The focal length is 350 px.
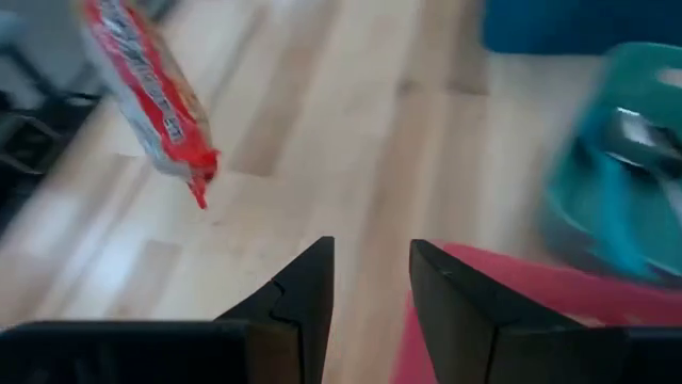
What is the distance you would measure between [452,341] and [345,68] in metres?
0.32

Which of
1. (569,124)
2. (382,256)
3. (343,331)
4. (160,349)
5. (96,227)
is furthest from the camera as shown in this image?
(96,227)

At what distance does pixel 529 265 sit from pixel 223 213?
0.23 meters

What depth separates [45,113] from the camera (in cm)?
33.8

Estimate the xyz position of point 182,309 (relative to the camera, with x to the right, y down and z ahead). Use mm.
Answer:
(-118, 86, 256)

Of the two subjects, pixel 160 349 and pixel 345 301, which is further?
pixel 345 301

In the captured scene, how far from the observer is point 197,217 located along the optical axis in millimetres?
293

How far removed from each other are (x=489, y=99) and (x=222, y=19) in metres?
0.33

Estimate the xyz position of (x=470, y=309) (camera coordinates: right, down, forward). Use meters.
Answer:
(0.024, 0.022, 0.065)

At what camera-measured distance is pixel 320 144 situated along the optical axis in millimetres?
310

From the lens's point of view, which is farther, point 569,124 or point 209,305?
point 569,124

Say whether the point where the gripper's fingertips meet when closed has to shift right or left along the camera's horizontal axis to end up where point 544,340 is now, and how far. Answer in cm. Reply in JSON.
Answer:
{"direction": "right", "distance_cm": 1.6}

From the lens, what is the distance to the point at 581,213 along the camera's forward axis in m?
0.24

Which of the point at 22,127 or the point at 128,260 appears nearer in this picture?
the point at 128,260

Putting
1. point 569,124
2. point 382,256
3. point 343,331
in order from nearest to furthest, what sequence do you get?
point 343,331 < point 382,256 < point 569,124

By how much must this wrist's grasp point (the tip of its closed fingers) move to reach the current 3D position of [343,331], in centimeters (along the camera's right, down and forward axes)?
(-0.9, 7.4, 12.3)

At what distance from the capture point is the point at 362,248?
25.8cm

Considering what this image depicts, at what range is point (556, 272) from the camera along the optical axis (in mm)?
165

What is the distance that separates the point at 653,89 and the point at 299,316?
31.2 centimetres

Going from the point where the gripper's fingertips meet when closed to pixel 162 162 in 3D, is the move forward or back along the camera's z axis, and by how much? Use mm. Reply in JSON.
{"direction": "forward", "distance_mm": 77}

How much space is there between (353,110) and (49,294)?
0.30m

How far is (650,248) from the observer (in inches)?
8.55

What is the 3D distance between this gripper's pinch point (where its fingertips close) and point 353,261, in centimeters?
14.8

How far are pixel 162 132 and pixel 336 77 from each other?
0.681 ft

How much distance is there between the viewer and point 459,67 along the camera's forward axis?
0.33 metres

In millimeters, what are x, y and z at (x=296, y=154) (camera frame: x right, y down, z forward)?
(-39, -35, 309)

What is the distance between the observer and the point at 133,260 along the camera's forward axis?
0.28 m
